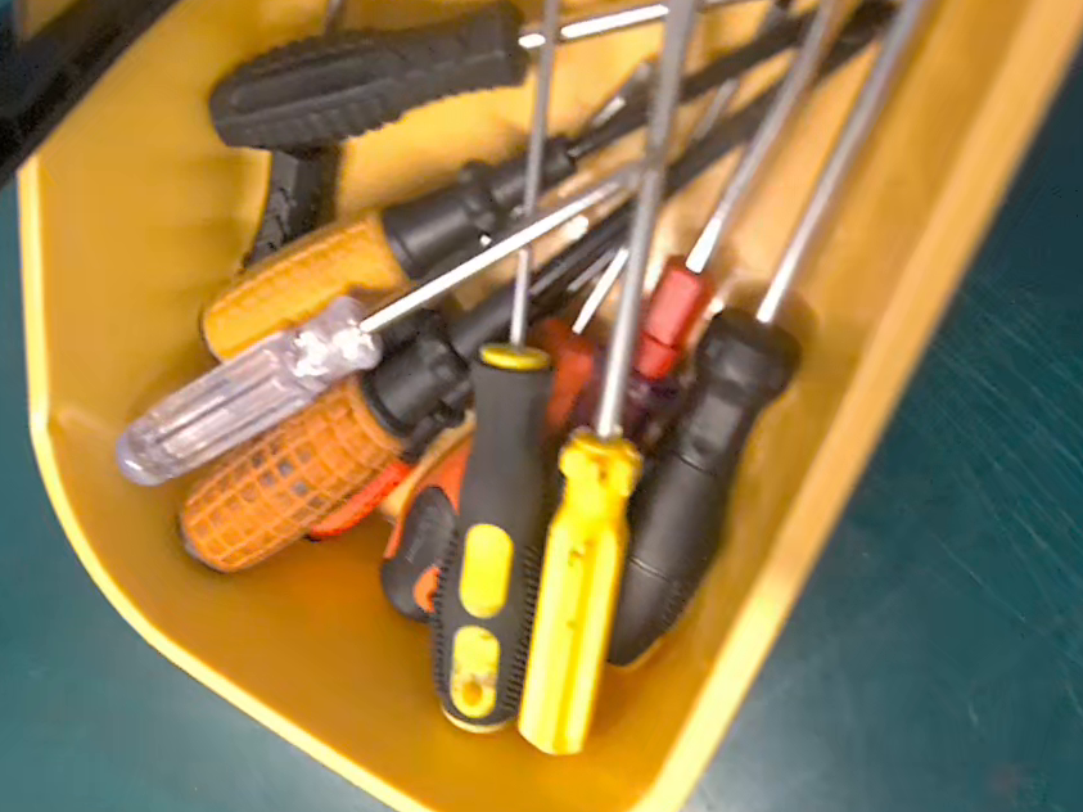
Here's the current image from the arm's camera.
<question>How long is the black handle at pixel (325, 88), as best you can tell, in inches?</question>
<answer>Lengthwise, the black handle at pixel (325, 88) comes in at around 2.8 in.</answer>
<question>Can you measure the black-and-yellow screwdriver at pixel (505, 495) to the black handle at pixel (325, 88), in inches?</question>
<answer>The distance separating the black-and-yellow screwdriver at pixel (505, 495) and the black handle at pixel (325, 88) is roughly 3.5 in.</answer>
